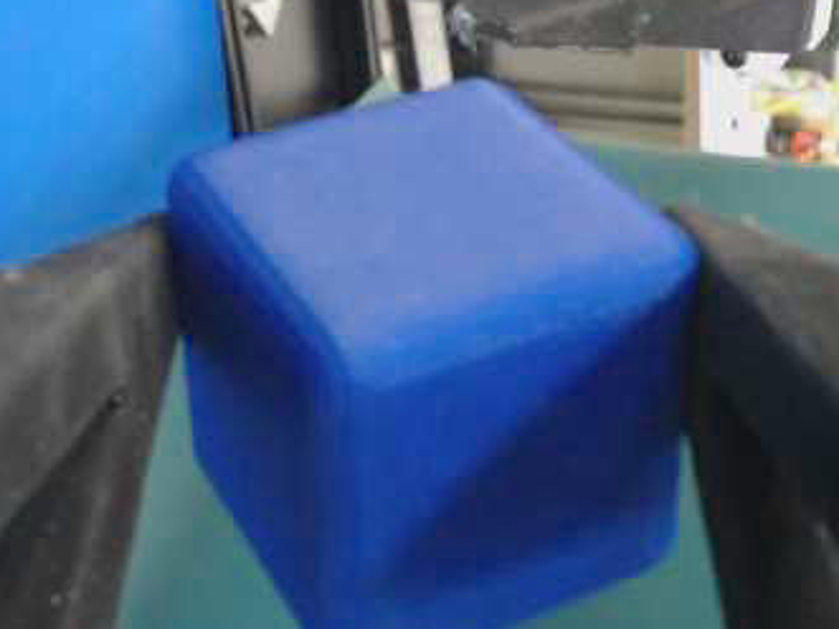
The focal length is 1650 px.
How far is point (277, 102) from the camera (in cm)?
82.6
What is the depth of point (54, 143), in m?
0.627
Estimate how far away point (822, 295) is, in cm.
12.5
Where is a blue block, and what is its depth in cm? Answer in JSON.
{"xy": [432, 310], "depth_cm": 13.9}
